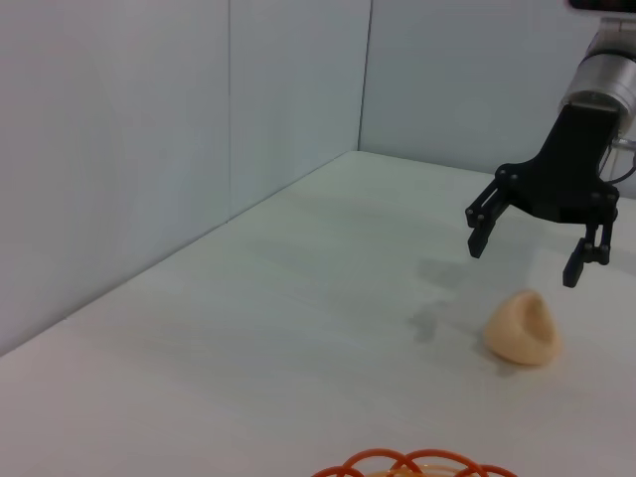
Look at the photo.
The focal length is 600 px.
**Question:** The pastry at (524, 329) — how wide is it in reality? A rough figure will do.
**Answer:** 6 cm

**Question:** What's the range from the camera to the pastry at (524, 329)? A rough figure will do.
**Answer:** 47 cm

